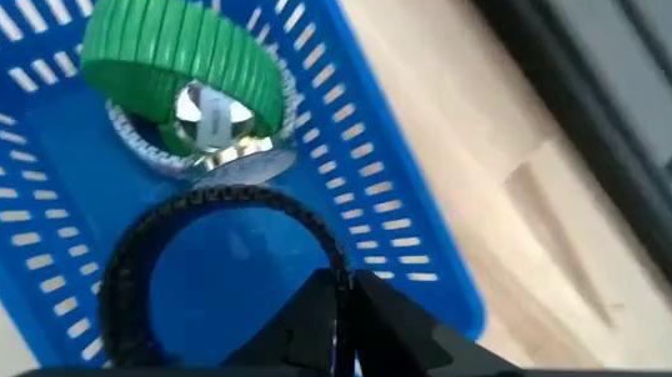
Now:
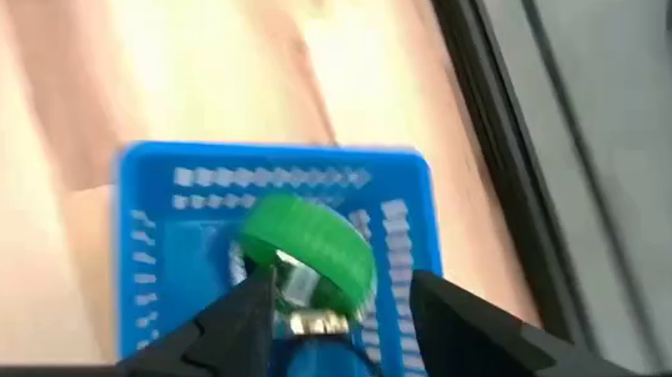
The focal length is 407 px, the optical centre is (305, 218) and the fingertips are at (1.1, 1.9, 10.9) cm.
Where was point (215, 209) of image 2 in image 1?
[73, 75]
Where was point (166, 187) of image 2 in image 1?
out of view
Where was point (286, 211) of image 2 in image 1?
[117, 7]
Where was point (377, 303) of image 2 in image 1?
[318, 126]
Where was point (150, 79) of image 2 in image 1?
out of view
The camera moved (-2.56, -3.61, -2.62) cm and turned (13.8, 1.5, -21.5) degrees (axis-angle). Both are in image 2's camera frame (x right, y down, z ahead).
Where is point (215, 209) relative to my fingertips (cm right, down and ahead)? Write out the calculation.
Match in image 1: (73, 75)
Lens distortion: small
Corrected for the turn = (73, 75) rotated by (-13.8, -1.5, 21.5) degrees = (124, 104)
Shift in y = 104 - 209 = -105 px
Pixels from centre = 104 - 218 = -114 px
Depth = (focal length * move down - pixels from centre * move ahead) / shift = (407 * (-3.61) - (-114) * (-2.62)) / (-105) = (-1469.27 - 298.68) / (-105) = -1767.95 / (-105) = 16.8 cm
Right of the camera = (x - centre x) * depth / focal length = (215 - 305) * 16.8 / 407 = -3.7 cm
Down from the camera = (y - centre y) * depth / focal length = (209 - 218) * 16.8 / 407 = -0.4 cm
Offset = (right, down, depth) - fingertips = (-3.7, -0.4, 16.8) - (1.1, 1.9, 10.9) = (-4.8, -2.3, 5.9) cm
Between the fingers? no
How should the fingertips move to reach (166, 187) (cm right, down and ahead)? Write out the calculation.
Match in image 1: out of view, so can't triangulate
Estimated depth ≈ 14.3 cm
Right of the camera = (x - centre x) * depth / focal length = (166 - 305) * 14.3 / 407 = -4.9 cm
Down from the camera = (y - centre y) * depth / focal length = (187 - 218) * 14.3 / 407 = -1.1 cm
Offset = (right, down, depth) - fingertips = (-4.9, -1.1, 14.3) - (1.1, 1.9, 10.9) = (-6.0, -3.0, 3.4) cm
Between the fingers? no
